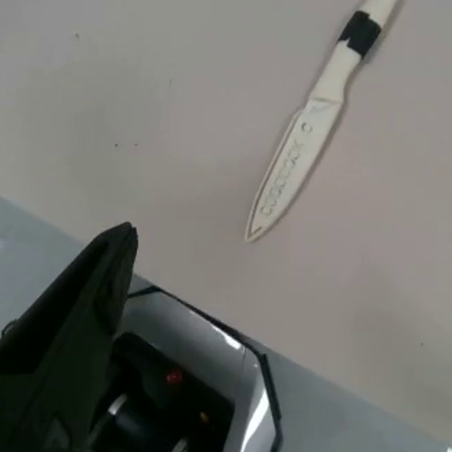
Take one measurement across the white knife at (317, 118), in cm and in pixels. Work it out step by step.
True size ~ 2.4 cm
Edge pixels: (300, 110), (332, 126)
Size in the image = sqrt((332 - 300)**2 + (126 - 110)**2) = 36 px
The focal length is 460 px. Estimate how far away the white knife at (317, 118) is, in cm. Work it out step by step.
Distance = focal length * true size / size in the image = 460 * 2.4 / 36 = 30.7 cm
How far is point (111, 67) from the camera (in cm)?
32.7
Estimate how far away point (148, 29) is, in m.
0.329
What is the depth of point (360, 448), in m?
0.991
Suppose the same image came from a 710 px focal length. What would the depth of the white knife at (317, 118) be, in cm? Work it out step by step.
Distance = focal length * true size / size in the image = 710 * 2.4 / 36 = 47.3 cm
